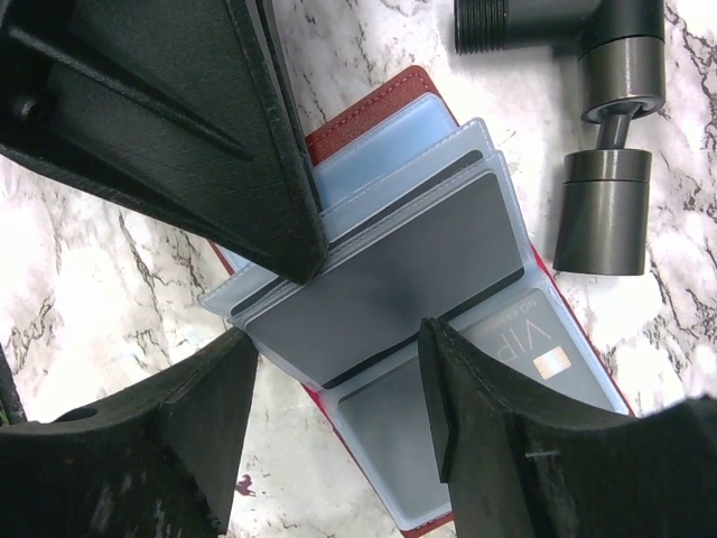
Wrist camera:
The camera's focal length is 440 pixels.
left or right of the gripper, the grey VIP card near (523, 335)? right
